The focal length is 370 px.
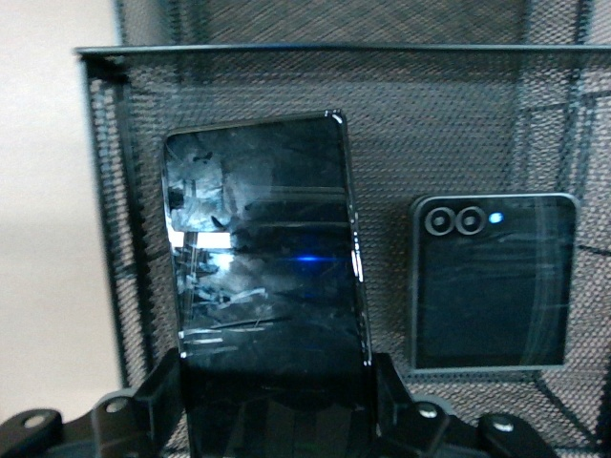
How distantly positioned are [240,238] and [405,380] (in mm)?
192

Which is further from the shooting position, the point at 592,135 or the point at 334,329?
the point at 592,135

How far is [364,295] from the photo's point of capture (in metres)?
0.139

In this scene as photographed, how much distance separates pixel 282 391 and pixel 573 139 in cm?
22.8

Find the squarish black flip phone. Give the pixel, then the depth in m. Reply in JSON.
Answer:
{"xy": [492, 285], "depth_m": 0.163}

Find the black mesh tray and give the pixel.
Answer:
(458,124)

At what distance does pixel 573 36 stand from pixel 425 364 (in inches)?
8.85

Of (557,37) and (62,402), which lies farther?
(62,402)

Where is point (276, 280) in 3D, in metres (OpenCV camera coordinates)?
(-0.012, 0.018, 0.137)

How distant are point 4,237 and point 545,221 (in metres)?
0.381

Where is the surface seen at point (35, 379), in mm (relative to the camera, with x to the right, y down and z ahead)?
(-243, 133, 326)

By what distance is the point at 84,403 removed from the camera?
331 millimetres

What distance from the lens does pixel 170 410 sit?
132 millimetres

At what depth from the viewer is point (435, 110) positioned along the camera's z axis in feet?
0.924

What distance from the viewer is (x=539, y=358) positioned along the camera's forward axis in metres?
0.168

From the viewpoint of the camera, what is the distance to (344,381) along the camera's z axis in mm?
137

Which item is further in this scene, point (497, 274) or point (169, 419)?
point (497, 274)

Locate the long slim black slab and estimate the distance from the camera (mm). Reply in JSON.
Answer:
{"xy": [263, 267], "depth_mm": 137}

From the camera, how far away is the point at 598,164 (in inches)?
8.15

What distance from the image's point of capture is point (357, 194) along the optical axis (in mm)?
290
